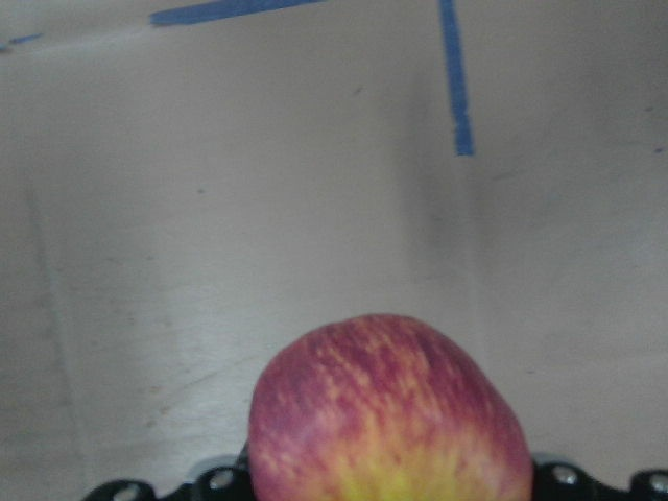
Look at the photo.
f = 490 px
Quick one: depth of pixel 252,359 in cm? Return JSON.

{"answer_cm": 28.8}

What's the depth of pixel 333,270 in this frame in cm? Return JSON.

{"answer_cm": 28.4}

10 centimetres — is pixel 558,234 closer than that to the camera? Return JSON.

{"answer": false}

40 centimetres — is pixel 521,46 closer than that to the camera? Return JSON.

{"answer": true}

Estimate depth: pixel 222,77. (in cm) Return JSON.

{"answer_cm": 27.9}

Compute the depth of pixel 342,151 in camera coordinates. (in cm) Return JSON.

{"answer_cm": 28.1}

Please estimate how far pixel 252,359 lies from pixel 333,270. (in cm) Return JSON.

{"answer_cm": 7.1}

